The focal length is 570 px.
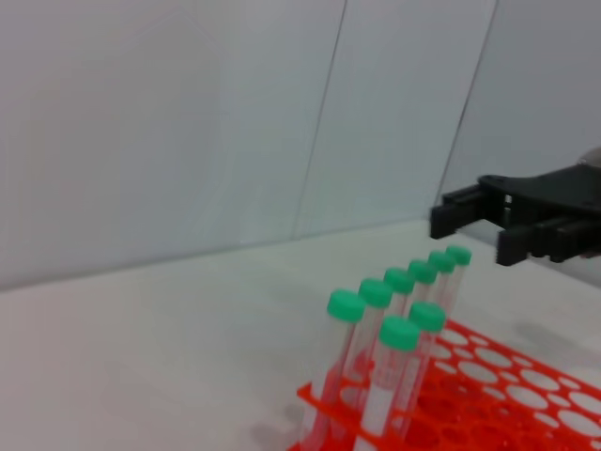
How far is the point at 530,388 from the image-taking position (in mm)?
417

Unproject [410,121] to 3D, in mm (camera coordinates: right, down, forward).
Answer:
(175, -160, 862)

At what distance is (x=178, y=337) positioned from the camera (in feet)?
1.560

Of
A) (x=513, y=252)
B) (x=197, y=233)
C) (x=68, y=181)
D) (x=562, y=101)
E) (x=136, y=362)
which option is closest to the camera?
(x=513, y=252)

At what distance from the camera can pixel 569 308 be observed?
0.754 metres

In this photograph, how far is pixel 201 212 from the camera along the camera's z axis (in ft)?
2.041

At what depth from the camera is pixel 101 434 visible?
0.355 m

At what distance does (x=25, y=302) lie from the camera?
1.557 feet

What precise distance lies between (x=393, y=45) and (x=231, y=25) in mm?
281

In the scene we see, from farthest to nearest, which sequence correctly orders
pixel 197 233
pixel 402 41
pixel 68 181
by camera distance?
pixel 402 41 → pixel 197 233 → pixel 68 181

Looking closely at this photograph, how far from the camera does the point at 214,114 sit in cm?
58.3

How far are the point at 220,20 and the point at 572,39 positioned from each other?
570 millimetres

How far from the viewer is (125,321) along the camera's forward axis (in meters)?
0.480

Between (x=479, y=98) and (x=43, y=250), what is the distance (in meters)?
0.726

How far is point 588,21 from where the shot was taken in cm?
83.0

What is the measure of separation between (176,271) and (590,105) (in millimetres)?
646

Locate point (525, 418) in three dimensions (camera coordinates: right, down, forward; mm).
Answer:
(153, 127, 383)

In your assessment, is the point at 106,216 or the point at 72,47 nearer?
the point at 72,47

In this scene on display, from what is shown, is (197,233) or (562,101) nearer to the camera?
(197,233)

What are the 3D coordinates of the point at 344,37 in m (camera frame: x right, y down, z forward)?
(0.059, -0.225, 0.679)

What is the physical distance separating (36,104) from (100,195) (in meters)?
0.102

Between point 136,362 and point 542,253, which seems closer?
point 542,253

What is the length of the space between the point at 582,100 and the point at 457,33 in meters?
0.207
